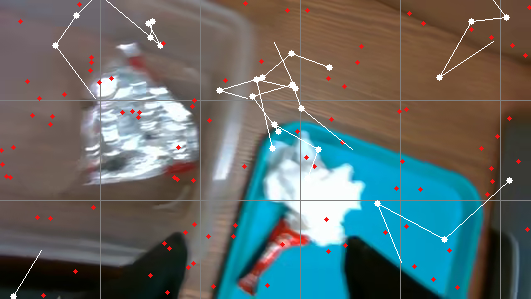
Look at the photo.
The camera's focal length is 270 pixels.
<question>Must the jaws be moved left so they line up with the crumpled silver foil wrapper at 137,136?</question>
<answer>yes</answer>
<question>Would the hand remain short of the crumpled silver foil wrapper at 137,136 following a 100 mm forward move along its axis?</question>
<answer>yes</answer>
